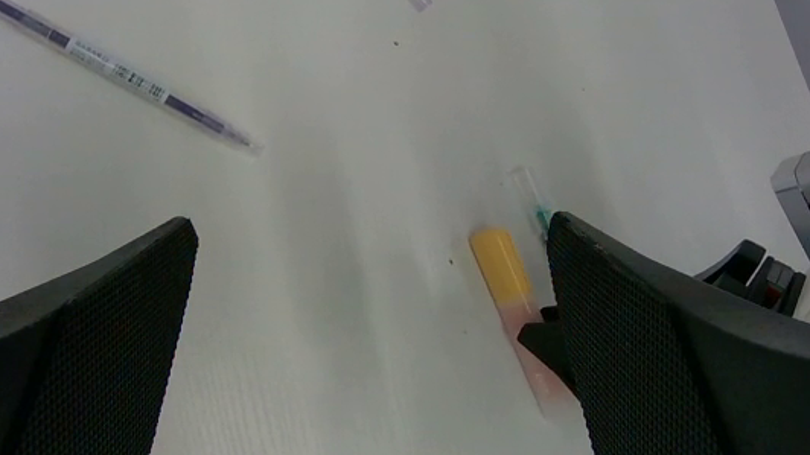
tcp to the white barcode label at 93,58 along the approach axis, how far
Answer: 0.125 metres.
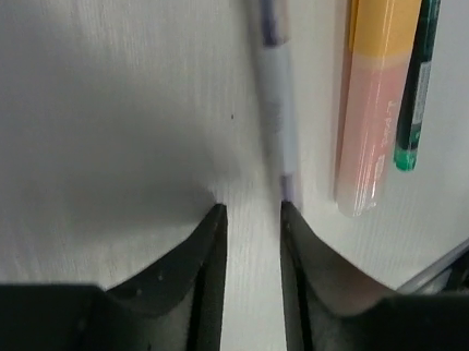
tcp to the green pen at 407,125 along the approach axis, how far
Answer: 0.056 metres.
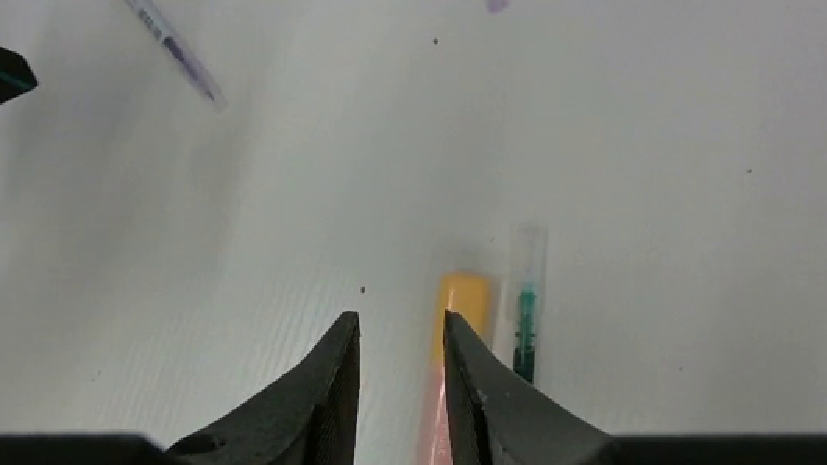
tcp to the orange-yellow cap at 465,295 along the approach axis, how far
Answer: 0.082 metres.
